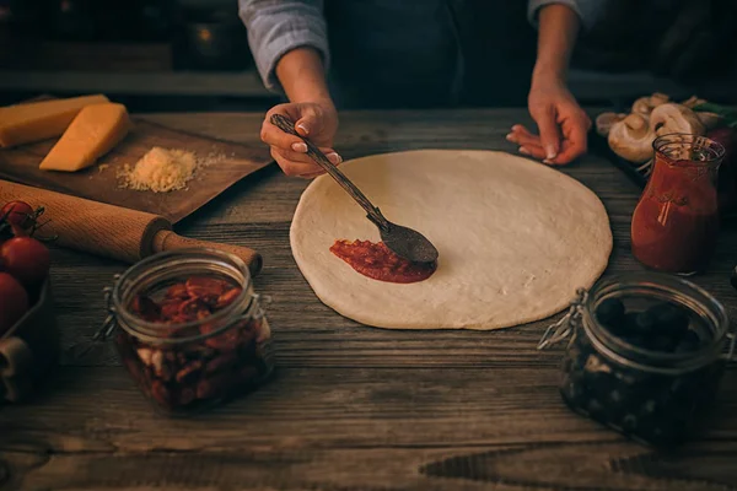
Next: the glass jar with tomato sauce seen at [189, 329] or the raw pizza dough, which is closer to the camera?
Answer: the glass jar with tomato sauce
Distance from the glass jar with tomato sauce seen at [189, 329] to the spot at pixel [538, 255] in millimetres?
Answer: 357mm
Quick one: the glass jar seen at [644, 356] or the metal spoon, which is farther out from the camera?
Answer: the metal spoon
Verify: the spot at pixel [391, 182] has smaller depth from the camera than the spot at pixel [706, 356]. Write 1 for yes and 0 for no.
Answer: 0
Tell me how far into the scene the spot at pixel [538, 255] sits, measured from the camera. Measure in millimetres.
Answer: 934mm
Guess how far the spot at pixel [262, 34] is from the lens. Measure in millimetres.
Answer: 1162mm
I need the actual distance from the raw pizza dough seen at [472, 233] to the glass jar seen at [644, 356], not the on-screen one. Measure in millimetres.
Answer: 295mm
